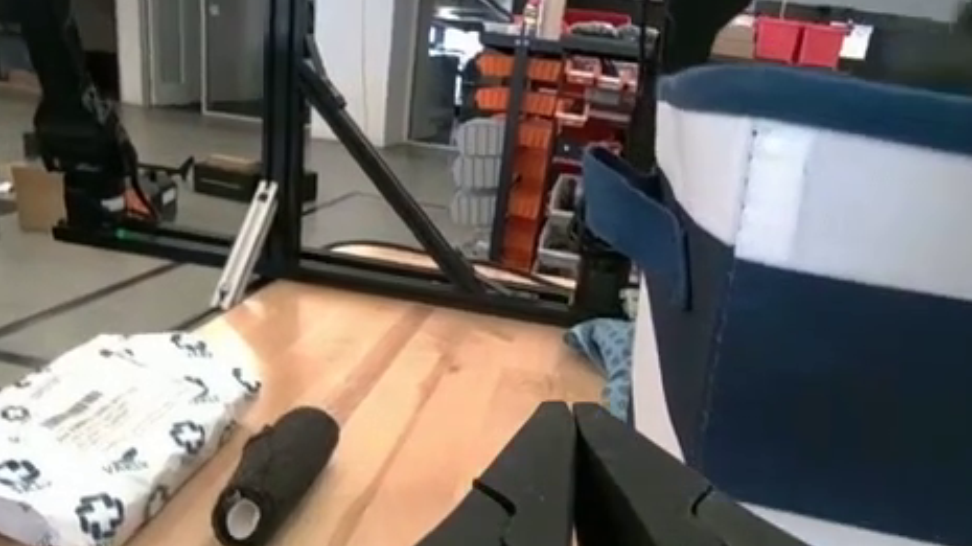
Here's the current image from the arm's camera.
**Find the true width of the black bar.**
About 0.042 m, judging by the image.

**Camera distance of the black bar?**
Roughly 0.370 m.

